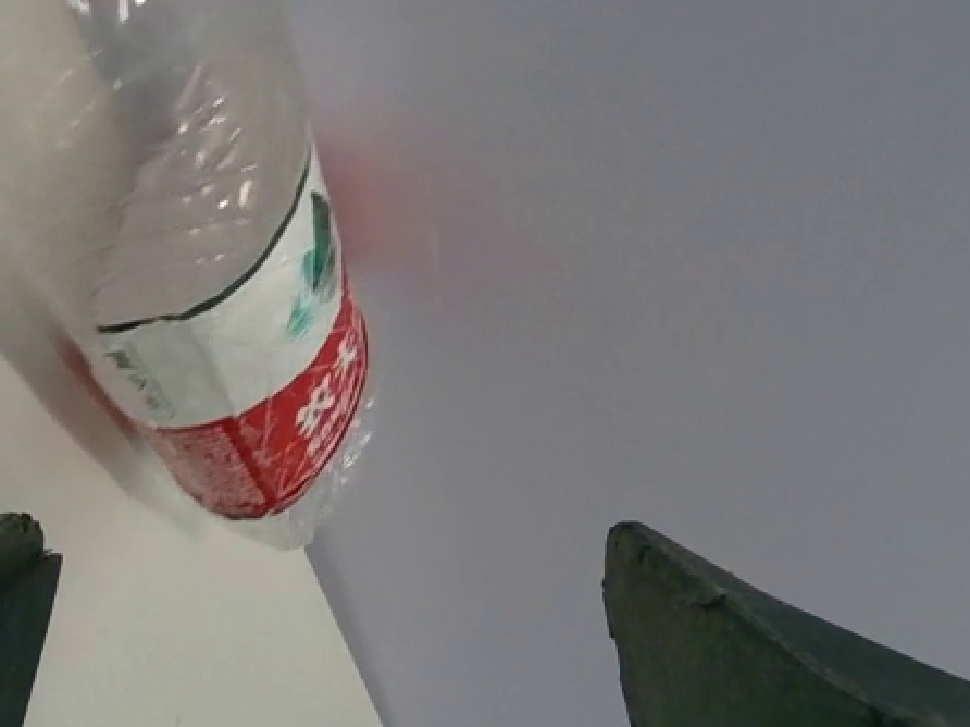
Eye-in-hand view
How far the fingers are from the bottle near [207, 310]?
0.044 m

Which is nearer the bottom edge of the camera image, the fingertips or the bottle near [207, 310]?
the fingertips

